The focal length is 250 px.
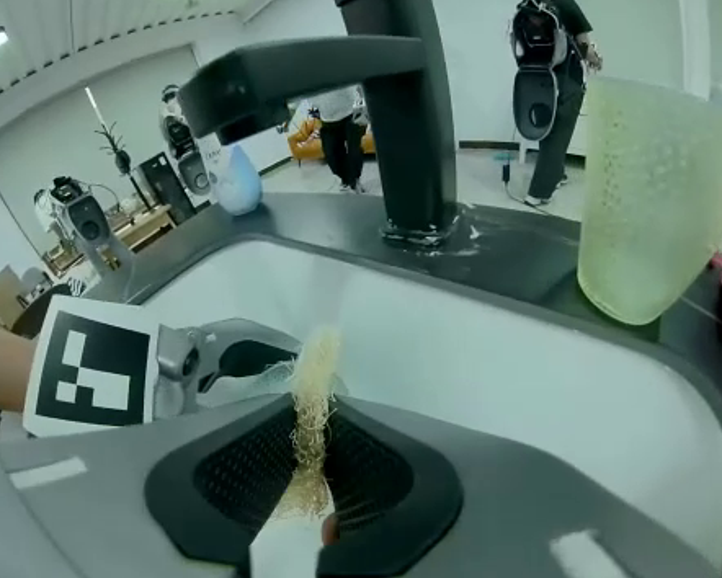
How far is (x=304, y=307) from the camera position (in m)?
0.213

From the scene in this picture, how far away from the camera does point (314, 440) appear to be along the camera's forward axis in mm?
92

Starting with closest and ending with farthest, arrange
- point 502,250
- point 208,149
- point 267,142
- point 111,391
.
1. point 111,391
2. point 502,250
3. point 208,149
4. point 267,142

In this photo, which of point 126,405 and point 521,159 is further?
point 521,159

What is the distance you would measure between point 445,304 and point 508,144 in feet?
10.384

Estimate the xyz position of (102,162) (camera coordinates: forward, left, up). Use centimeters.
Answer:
(190.1, 330.8, 165.7)

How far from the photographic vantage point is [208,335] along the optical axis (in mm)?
153

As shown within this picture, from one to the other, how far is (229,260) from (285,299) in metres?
0.097

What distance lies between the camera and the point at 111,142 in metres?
1.807

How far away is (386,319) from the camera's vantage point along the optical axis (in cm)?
17.0

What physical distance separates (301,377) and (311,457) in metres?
0.036

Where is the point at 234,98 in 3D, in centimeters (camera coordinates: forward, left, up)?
(4.1, 2.6, 4.2)

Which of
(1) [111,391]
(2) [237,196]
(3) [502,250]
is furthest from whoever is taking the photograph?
(2) [237,196]

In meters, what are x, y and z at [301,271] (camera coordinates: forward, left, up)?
(0.220, 0.054, 0.016)

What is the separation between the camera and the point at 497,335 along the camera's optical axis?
0.133 m

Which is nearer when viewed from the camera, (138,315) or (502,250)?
(138,315)

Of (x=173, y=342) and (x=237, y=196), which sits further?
(x=237, y=196)

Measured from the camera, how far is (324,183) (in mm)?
2660

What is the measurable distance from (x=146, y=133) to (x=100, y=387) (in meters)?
4.171

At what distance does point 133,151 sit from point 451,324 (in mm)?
4166

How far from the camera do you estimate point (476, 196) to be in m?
1.790

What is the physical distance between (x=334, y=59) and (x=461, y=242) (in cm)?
13.8

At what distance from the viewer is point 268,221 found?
0.884ft
